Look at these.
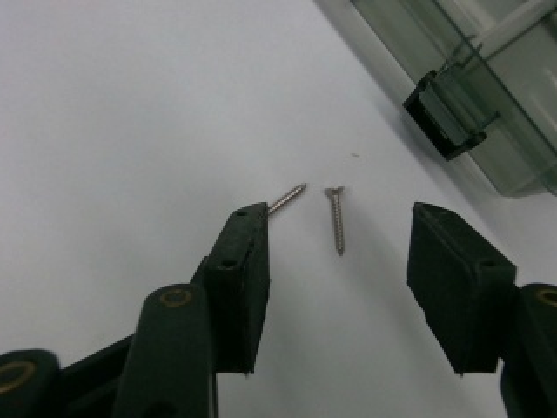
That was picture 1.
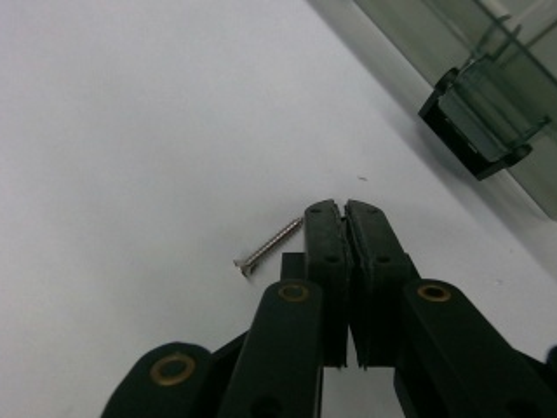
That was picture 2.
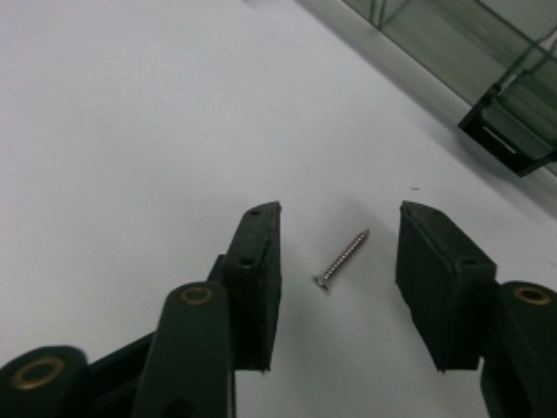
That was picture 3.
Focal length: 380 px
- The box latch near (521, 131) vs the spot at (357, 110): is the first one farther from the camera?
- No
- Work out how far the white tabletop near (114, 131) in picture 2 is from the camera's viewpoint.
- 125 mm
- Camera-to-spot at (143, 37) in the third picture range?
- 146 mm
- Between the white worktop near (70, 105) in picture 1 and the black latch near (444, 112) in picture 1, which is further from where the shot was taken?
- The white worktop
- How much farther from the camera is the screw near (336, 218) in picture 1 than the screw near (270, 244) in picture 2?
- 23 mm
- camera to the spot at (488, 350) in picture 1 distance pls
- 68 mm
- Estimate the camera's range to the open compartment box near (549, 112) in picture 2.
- 71 mm
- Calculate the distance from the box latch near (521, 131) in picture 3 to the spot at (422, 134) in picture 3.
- 33 mm
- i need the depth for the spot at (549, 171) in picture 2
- 85 mm
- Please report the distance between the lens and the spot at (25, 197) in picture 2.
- 126 mm
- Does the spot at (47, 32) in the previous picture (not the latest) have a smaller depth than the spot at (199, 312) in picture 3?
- No
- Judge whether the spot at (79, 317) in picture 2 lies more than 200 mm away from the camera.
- No
